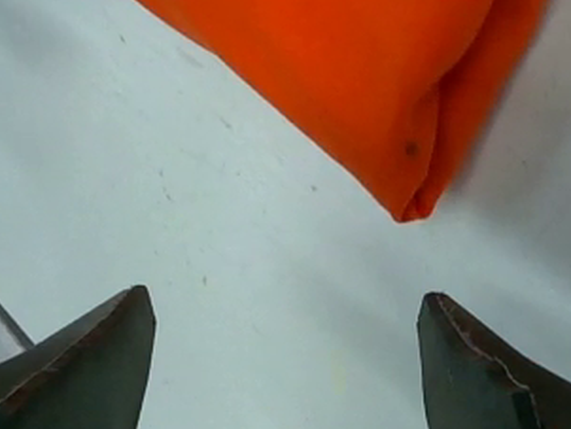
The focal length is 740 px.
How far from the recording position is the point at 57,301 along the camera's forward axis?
0.365 m

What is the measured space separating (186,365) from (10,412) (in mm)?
212

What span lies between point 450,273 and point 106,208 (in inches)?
6.47

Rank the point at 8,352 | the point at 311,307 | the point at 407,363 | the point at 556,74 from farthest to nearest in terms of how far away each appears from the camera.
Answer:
the point at 8,352
the point at 311,307
the point at 407,363
the point at 556,74

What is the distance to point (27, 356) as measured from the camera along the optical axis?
109 millimetres

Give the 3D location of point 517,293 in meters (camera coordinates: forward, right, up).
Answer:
(0.175, 0.055, -0.019)

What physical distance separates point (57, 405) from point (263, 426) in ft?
0.588

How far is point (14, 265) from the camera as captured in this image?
39.1 centimetres

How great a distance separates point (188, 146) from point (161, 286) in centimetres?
6.5

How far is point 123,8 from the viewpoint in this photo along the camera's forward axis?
0.840ft

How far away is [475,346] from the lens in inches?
4.46

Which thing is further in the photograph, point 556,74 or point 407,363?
point 407,363

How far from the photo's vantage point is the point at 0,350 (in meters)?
0.439

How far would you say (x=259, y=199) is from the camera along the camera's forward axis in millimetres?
233

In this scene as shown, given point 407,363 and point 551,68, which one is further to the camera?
point 407,363

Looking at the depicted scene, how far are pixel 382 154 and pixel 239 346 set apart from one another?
125 millimetres

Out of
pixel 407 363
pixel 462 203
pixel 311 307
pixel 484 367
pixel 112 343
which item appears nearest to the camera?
pixel 484 367

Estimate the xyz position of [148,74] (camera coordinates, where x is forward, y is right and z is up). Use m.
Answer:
(0.257, -0.047, 0.048)

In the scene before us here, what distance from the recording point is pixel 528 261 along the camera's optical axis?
0.170 m

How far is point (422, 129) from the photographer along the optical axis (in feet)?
0.518

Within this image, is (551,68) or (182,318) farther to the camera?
(182,318)

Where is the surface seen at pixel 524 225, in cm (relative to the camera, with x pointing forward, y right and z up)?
(16.8, 5.5, -0.3)
